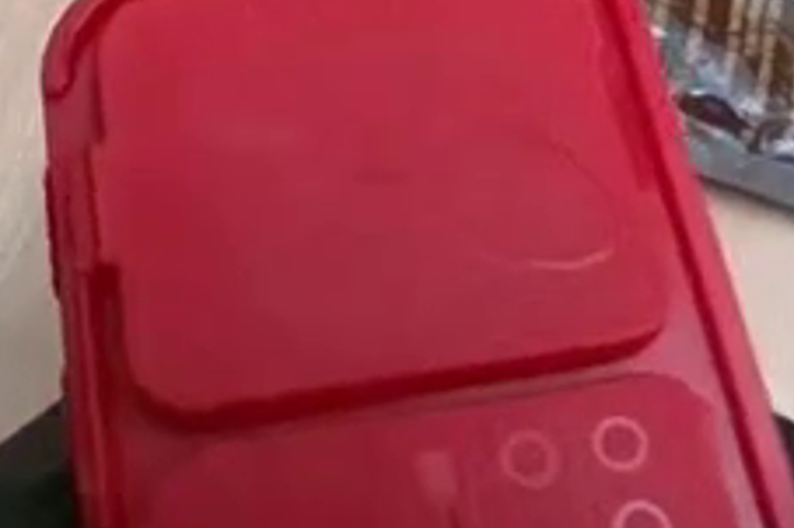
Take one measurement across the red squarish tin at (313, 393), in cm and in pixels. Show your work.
Real size ≈ 4.5 cm
Opposite edges: (74, 429), (742, 329)
Size in pixels = sqrt((742 - 74)^2 + (429 - 329)^2) = 675 px
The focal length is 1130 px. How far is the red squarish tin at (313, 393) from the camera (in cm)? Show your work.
Depth = focal length * real size / size in pixels = 1130 * 4.5 / 675 = 7.5 cm
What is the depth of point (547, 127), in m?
0.08
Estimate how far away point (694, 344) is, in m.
0.08
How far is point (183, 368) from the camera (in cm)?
7.5
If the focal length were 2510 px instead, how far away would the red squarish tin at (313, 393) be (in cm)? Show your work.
Depth = focal length * real size / size in pixels = 2510 * 4.5 / 675 = 16.7 cm
